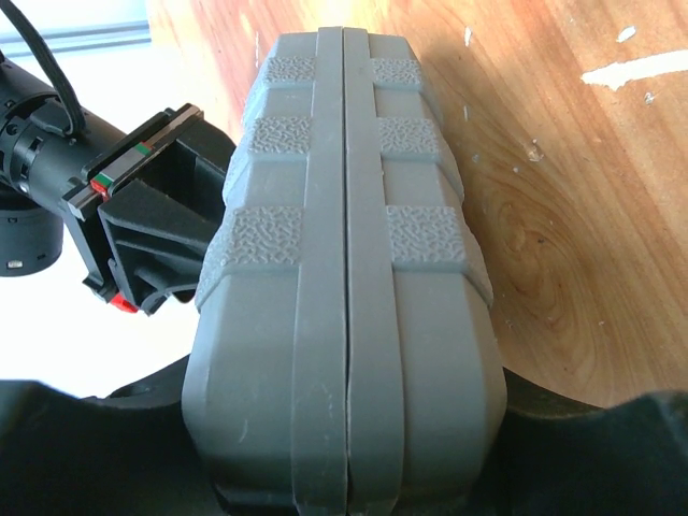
| camera range to point 510,319 | 5.6 inches |
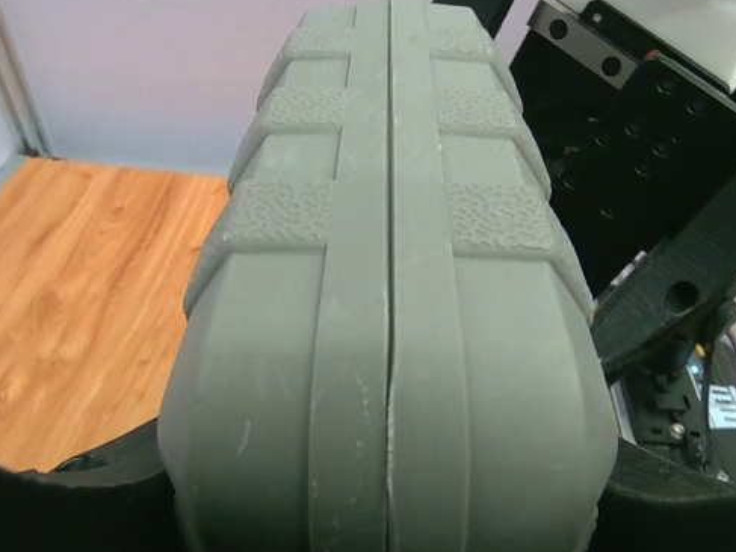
| camera range to point 449,102 | 4.0 inches |
